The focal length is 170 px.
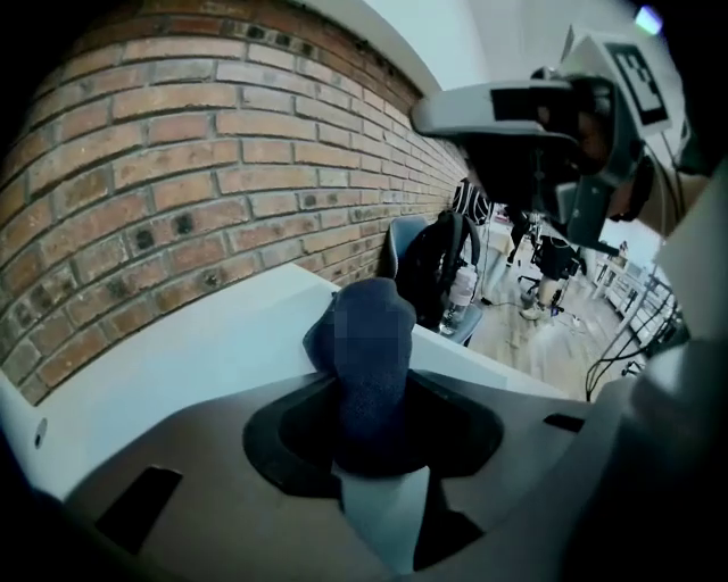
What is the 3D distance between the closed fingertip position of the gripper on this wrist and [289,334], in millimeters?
163

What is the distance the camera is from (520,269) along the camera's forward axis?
8.481ft

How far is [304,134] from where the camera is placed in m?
0.310

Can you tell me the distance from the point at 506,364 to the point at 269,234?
158.3cm

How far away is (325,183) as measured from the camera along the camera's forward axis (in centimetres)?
41.7

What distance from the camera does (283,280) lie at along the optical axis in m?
0.350

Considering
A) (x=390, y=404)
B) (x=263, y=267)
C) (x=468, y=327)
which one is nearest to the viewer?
(x=390, y=404)

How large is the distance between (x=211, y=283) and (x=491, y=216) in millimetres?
1809

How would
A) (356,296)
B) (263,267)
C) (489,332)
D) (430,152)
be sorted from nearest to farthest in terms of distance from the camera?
1. (356,296)
2. (263,267)
3. (430,152)
4. (489,332)

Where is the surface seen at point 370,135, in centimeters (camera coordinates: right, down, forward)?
(1.0, -51.3, 45.9)

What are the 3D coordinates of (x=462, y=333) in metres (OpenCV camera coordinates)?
(0.418, 0.193, 0.687)

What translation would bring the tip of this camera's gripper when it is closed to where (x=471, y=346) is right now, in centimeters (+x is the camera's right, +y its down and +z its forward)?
(79.0, 37.9, 105.4)

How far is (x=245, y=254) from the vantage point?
0.323 metres

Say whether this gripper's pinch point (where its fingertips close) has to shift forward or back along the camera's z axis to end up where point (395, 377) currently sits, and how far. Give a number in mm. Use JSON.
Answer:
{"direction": "back", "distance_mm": 27}

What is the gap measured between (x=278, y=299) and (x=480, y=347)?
4.666 ft

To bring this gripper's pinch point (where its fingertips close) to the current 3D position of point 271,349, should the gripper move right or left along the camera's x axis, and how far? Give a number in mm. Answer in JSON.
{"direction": "left", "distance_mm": 132}

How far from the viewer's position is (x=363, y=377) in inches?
3.25

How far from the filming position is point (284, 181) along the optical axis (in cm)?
33.1

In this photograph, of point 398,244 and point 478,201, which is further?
point 478,201

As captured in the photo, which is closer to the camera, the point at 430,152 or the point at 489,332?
the point at 430,152

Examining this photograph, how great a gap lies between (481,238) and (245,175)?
5.387ft

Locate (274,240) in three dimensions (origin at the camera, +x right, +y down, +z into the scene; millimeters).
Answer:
(-218, -117, 370)

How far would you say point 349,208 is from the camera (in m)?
0.523

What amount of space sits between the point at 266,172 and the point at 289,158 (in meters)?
0.065

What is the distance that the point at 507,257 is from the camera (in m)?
1.277

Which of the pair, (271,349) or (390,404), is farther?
(271,349)
